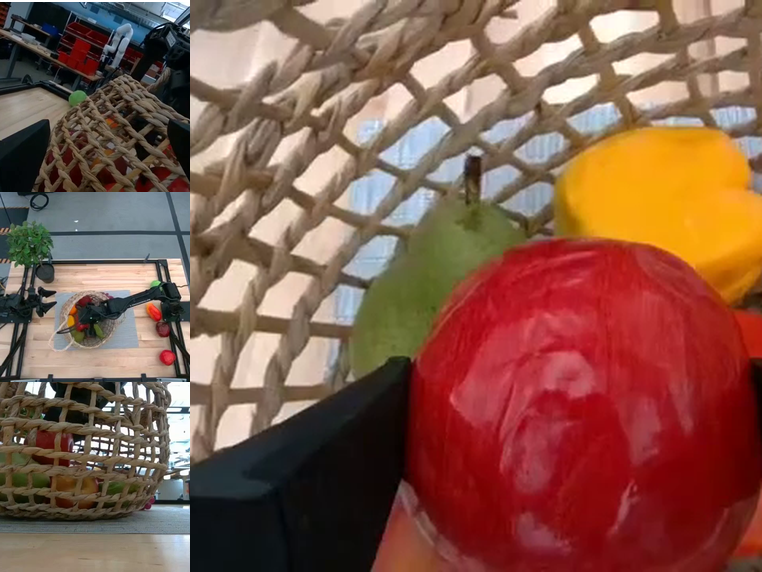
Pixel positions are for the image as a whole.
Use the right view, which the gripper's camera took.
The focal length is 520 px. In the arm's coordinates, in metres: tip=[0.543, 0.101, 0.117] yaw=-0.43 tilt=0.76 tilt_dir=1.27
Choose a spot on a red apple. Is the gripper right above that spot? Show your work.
Red apple: pixel (580, 397)
Going straight down, the gripper lands at: (587, 376)
Gap right in the picture ≈ 0.000 m
Gap up in the picture ≈ -0.010 m
Picture right, in the arm's axes = (cos(yaw), sin(yaw)) = (cos(-0.43), sin(-0.43)) = (0.909, -0.417)
Picture up, in the arm's axes = (-sin(yaw), cos(yaw)) = (0.417, 0.909)
Move = gap right × picture right + gap up × picture up = 0.000 × (0.909, -0.417) + (-0.010) × (0.417, 0.909) = (-0.004, -0.009) m
Goal = tip + move = (0.543, 0.101) + (-0.004, -0.009) = (0.539, 0.092) m
Length of the move = √((-0.004)² + (-0.009)²) = 0.010 m
Lined up (within 0.02 m)? 0.010 < 0.02, so yes
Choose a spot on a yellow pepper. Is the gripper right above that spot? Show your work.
Yellow pepper: pixel (669, 191)
Going straight down, the gripper lands at: (587, 376)
Gap right in the picture ≈ 0.029 m
Gap up in the picture ≈ 0.073 m
Picture right, in the arm's axes = (cos(yaw), sin(yaw)) = (cos(-0.43), sin(-0.43)) = (0.909, -0.417)
Picture up, in the arm's axes = (-sin(yaw), cos(yaw)) = (0.417, 0.909)
Move = gap right × picture right + gap up × picture up = 0.029 × (0.909, -0.417) + 0.073 × (0.417, 0.909) = (0.057, 0.054) m
Goal = tip + move = (0.543, 0.101) + (0.057, 0.054) = (0.600, 0.155) m
Length of the move = √(0.057² + 0.054²) = 0.079 m
Lined up (within 0.02 m)? 0.079 ≥ 0.02, so no
